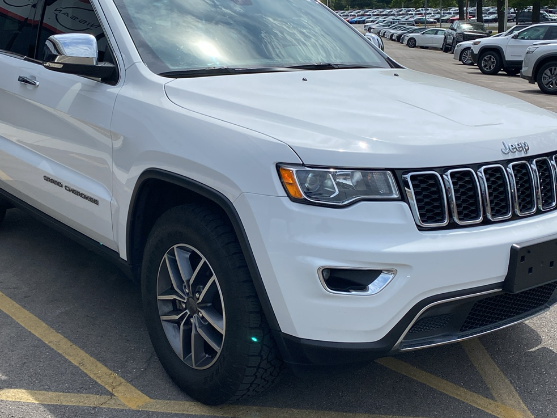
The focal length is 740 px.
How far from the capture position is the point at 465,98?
357cm

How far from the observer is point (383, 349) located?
9.15ft

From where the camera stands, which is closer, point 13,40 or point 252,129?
point 252,129

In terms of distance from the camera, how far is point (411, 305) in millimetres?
2756

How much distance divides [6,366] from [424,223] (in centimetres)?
218

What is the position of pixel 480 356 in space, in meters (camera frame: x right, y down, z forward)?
(1.02, 0.75, 3.86)

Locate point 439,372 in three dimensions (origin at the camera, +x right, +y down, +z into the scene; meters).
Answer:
(0.79, 0.80, 3.71)

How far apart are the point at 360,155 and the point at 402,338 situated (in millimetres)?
699

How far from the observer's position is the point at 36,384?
3450 mm

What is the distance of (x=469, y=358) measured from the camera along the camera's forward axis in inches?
151

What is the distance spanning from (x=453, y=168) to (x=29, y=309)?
2.70 metres

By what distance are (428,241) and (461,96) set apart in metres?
1.15

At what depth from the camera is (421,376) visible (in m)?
3.66

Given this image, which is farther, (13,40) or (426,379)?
(13,40)

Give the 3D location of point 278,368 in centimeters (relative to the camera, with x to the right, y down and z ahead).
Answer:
(0, 65, 304)

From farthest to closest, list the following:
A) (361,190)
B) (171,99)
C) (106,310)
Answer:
1. (106,310)
2. (171,99)
3. (361,190)

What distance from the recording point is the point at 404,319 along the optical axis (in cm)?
277

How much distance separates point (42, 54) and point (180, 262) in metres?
1.84

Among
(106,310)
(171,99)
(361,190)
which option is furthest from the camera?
(106,310)

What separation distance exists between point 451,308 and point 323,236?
59 centimetres

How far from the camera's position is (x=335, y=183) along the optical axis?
9.01ft

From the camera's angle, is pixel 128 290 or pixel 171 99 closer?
pixel 171 99

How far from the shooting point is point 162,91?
3.38 metres
